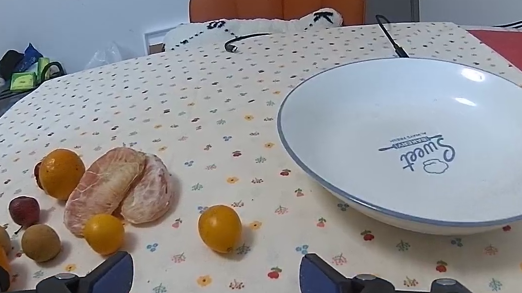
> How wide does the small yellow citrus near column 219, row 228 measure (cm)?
2.4
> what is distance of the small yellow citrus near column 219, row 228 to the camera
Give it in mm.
199
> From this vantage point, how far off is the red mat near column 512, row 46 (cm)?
38.3
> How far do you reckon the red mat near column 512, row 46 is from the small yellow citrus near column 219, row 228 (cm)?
50.7
